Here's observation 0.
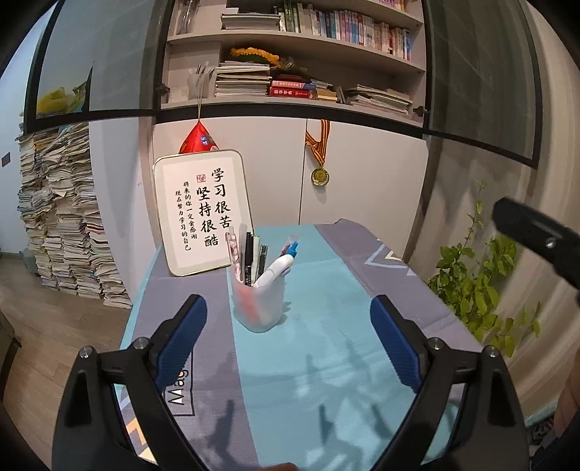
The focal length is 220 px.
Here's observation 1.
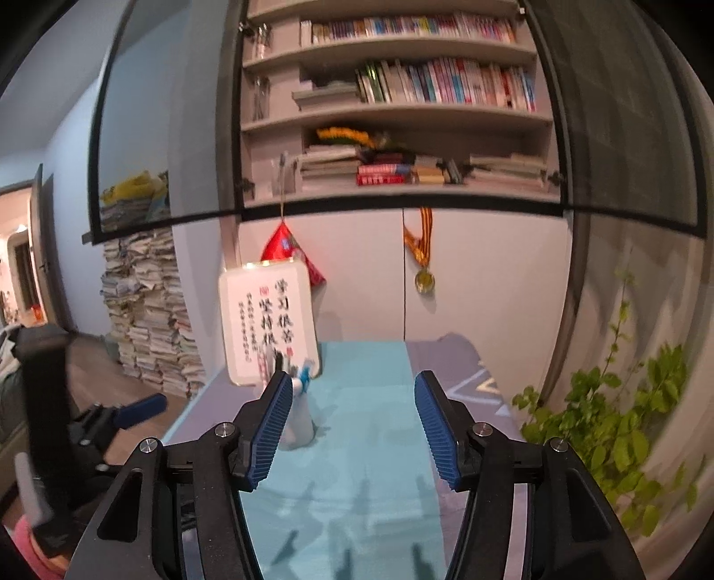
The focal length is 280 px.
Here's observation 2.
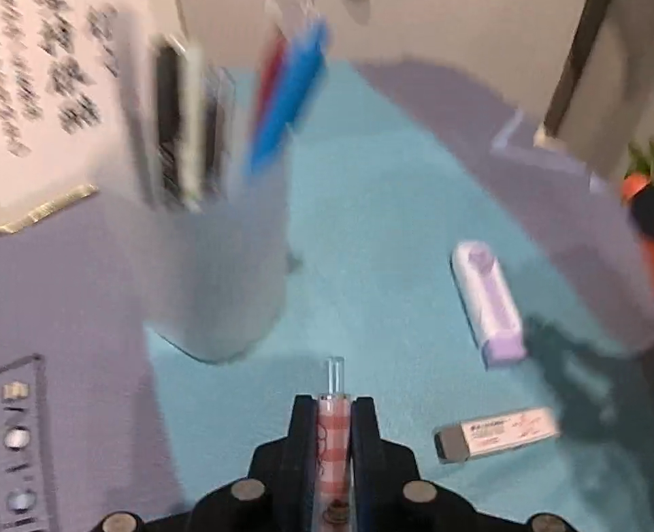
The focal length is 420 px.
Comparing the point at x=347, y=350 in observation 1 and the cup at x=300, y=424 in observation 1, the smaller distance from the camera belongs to the cup at x=300, y=424 in observation 1.
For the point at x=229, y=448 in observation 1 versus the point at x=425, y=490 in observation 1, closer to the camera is the point at x=229, y=448 in observation 1.
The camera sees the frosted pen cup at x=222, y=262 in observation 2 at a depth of 15cm.
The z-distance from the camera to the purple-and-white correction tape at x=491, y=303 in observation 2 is 21cm.
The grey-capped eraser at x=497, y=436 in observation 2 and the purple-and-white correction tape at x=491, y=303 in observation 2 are 7cm apart.
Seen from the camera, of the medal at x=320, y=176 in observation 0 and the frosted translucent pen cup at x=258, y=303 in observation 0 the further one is the medal.
